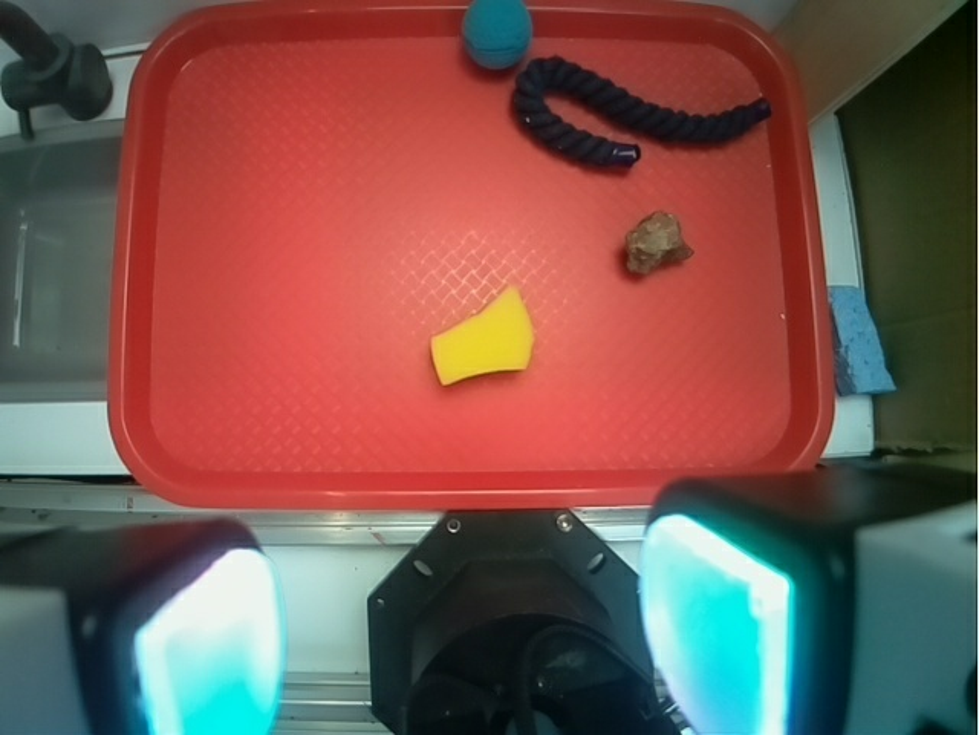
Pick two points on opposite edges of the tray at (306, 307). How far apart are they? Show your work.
Physical span ≈ 41.7 cm
Edge pixels: (115, 254), (822, 254)
Span in pixels = 822 - 115 = 707 px
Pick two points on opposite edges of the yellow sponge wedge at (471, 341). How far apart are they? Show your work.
Physical span ≈ 5.5 cm
Edge pixels: (431, 354), (531, 324)
Span in pixels = √((531 - 431)² + (354 - 324)²) = 104 px
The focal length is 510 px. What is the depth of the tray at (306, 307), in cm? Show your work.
Depth = focal length · physical span / span in pixels = 510 · 41.7 / 707 = 30.1 cm
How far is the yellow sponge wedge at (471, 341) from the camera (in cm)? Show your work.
Depth = focal length · physical span / span in pixels = 510 · 5.5 / 104 = 27.0 cm
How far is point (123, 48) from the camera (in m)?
0.31
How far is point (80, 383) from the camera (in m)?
0.29
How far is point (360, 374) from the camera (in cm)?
29.3
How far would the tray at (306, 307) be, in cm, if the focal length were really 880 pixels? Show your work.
Depth = focal length · physical span / span in pixels = 880 · 41.7 / 707 = 51.9 cm
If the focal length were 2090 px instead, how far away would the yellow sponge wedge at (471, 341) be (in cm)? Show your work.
Depth = focal length · physical span / span in pixels = 2090 · 5.5 / 104 = 110.5 cm
